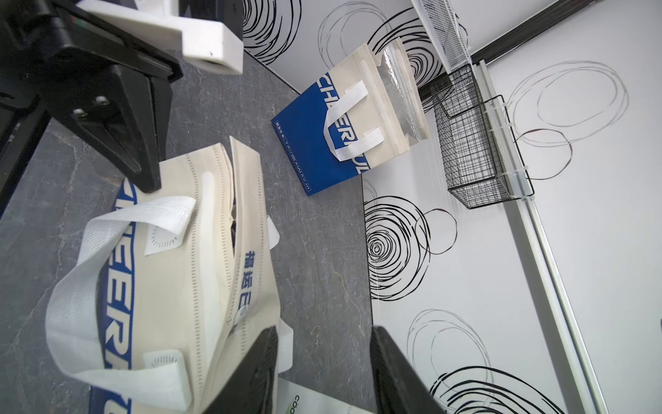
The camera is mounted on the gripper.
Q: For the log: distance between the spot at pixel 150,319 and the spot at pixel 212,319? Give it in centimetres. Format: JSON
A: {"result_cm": 4.7}
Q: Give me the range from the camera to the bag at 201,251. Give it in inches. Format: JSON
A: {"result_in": 6.1}
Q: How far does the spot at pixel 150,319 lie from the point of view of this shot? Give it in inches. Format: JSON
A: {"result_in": 6.1}
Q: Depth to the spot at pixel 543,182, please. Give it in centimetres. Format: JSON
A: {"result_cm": 52.3}
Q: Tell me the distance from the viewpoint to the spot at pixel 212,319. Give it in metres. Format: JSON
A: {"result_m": 0.145}
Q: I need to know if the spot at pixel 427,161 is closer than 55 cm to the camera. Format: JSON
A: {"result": false}
